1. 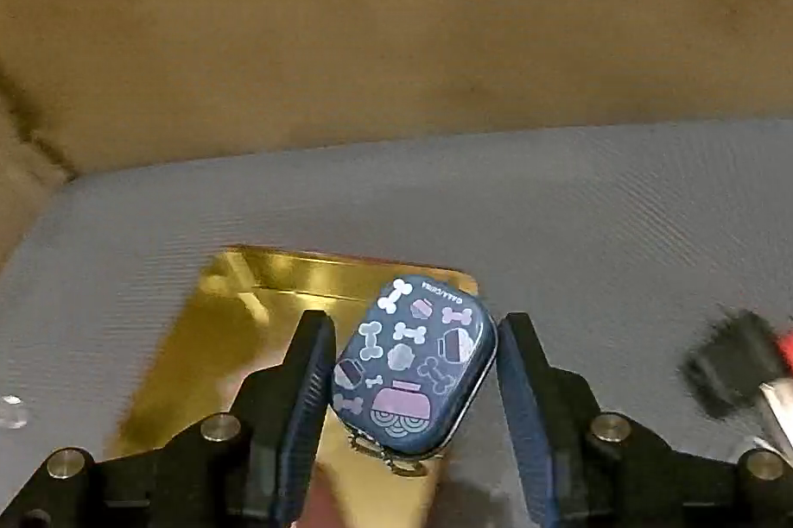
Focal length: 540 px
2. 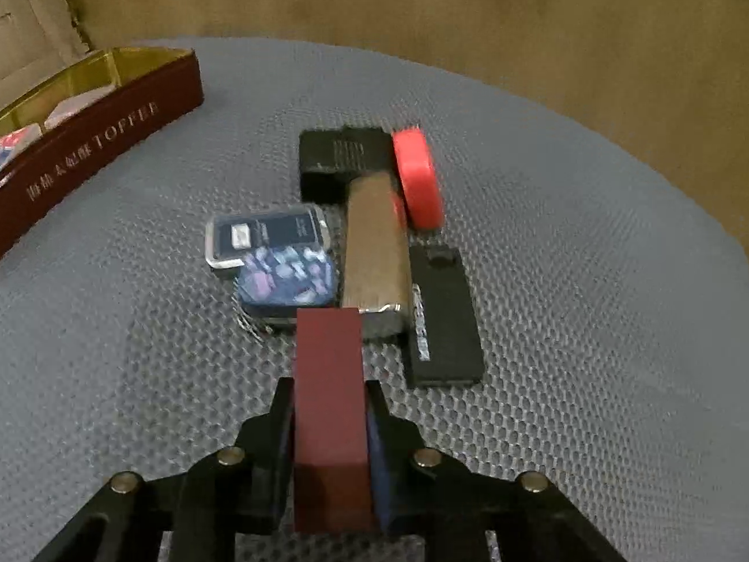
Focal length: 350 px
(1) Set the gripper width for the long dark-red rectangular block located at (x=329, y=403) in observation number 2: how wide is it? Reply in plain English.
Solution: To fit around the long dark-red rectangular block located at (x=329, y=403) in observation number 2, the fingers should spread 2.1 cm.
